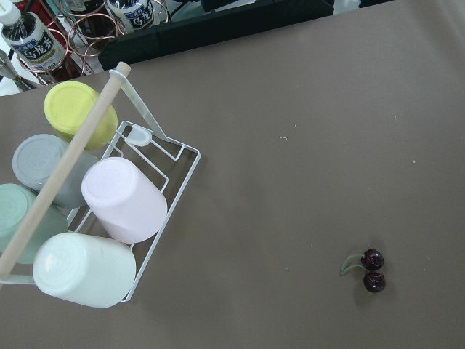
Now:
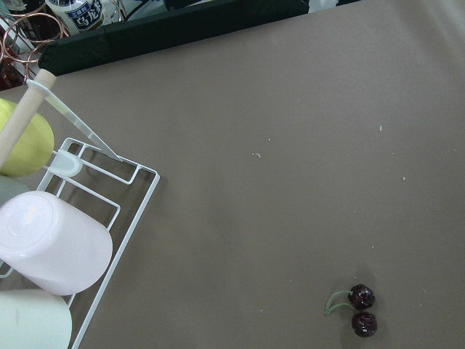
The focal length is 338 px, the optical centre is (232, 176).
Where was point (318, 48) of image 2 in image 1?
[341, 46]
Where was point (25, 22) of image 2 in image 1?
[83, 21]
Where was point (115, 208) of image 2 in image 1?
[164, 179]
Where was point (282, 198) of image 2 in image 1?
[306, 176]
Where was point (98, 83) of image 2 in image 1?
[148, 75]
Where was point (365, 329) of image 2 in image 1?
[374, 285]
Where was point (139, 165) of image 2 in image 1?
[184, 145]
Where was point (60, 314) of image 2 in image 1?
[128, 256]
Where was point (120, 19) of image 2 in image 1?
[167, 19]
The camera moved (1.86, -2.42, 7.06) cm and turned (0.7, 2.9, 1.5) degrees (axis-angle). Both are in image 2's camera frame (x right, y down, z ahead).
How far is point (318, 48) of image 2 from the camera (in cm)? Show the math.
In image 1: (341, 46)
Lens distortion: small
Corrected for the turn = (341, 46) rotated by (-0.7, -2.9, -1.5) degrees = (319, 50)
Disparity in y = 50 - 48 = 2 px, too small to triangulate
Depth by eye ≈ 48.0 cm
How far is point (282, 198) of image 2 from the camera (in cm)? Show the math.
In image 1: (306, 176)
Lens distortion: small
Corrected for the turn = (306, 176) rotated by (-0.7, -2.9, -1.5) degrees = (288, 178)
Disparity in y = 178 - 198 = -20 px
Pixels from centre = 178 - 176 = 2 px
Depth = (focal length * move down - pixels from centre * move ahead) / disparity = (338 * (-2.42) - 2 * 7.06) / (-20) = (-817.96 - 14.12) / (-20) = -832.08 / (-20) = 41.6 cm
